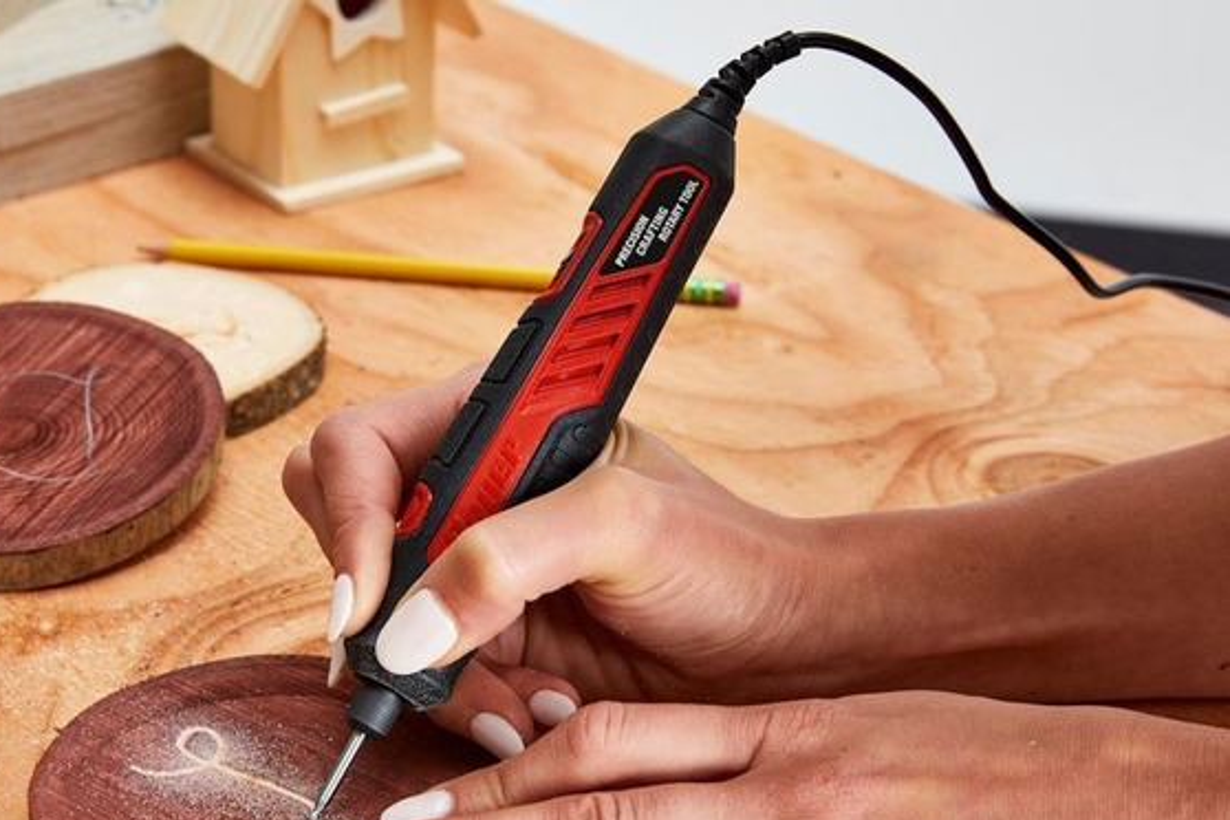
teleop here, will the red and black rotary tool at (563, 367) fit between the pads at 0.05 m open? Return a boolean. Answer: true
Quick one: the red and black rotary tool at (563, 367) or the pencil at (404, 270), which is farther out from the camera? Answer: the pencil
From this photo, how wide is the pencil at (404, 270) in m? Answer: around 0.006 m
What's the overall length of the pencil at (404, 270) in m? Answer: around 0.169 m
